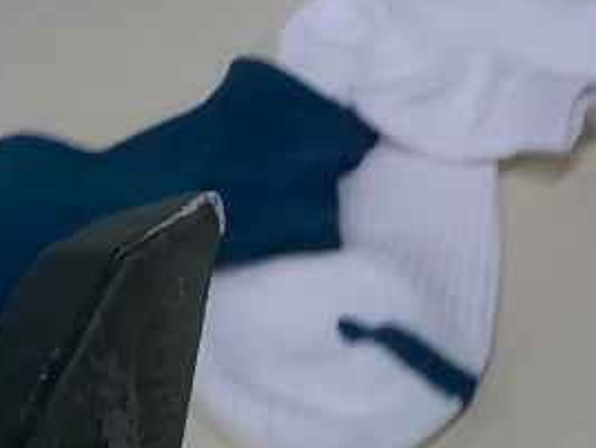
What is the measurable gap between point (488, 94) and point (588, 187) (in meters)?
0.046

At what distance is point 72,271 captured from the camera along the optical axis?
0.079m

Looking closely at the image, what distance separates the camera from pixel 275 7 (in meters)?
0.360

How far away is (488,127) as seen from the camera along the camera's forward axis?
10.09 inches

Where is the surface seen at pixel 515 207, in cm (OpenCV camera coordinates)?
(6.0, -0.5, 24.1)

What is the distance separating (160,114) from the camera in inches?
12.06

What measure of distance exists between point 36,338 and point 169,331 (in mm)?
19

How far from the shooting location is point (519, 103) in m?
0.261

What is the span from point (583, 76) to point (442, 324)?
10.4 centimetres

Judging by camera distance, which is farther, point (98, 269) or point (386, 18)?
point (386, 18)

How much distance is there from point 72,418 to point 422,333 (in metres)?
0.145

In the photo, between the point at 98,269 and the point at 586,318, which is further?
the point at 586,318

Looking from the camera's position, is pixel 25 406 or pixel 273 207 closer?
pixel 25 406

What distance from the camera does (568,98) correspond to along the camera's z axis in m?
0.256

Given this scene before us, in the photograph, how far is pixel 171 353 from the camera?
90 millimetres

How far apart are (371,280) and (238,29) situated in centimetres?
16.0

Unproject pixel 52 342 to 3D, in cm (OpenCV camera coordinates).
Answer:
(-1.8, 0.9, 7.0)

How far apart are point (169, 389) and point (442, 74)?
209mm

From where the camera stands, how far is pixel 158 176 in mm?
265

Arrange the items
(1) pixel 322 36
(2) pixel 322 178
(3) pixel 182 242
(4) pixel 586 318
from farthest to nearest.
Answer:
(1) pixel 322 36 > (2) pixel 322 178 > (4) pixel 586 318 > (3) pixel 182 242

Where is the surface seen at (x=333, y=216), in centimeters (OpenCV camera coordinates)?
(1.0, -0.2, 23.9)

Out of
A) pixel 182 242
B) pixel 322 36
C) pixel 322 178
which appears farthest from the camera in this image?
pixel 322 36

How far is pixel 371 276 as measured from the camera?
22.4 cm
